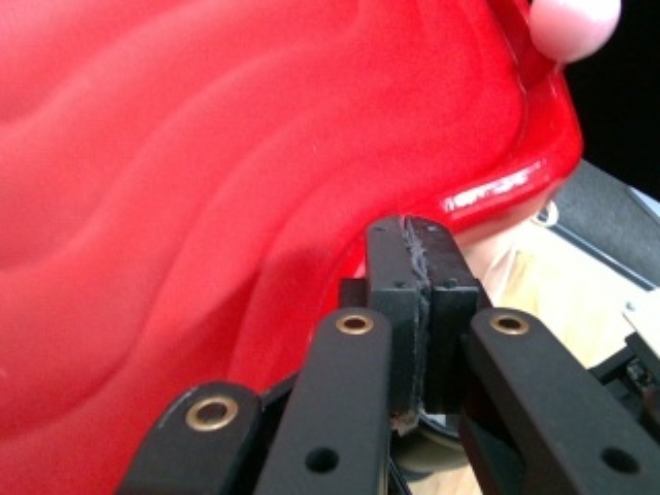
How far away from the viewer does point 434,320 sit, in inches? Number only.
3.2

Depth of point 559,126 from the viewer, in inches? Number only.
6.2

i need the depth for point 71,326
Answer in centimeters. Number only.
9.2

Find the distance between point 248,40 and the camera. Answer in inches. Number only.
4.7

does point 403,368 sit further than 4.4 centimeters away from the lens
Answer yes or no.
yes

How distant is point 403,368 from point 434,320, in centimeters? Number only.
1.0

